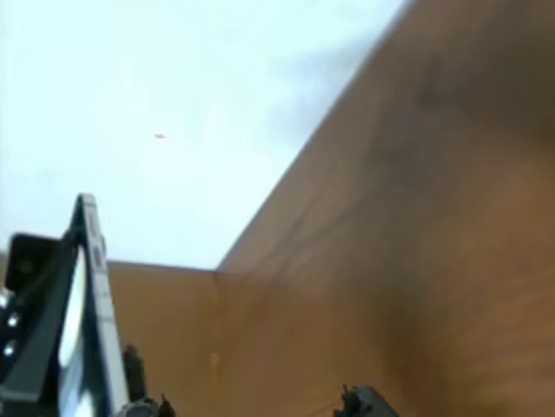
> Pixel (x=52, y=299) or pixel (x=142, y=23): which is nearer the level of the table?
pixel (x=142, y=23)
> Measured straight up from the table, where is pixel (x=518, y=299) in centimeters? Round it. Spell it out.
zero centimetres
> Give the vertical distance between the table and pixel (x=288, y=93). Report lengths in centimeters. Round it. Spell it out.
five centimetres
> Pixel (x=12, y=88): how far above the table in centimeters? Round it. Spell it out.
thirty-two centimetres
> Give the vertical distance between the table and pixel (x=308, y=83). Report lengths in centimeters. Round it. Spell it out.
four centimetres
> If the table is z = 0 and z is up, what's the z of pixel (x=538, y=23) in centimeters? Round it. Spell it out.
zero centimetres
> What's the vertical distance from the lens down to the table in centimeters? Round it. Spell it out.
twenty-nine centimetres
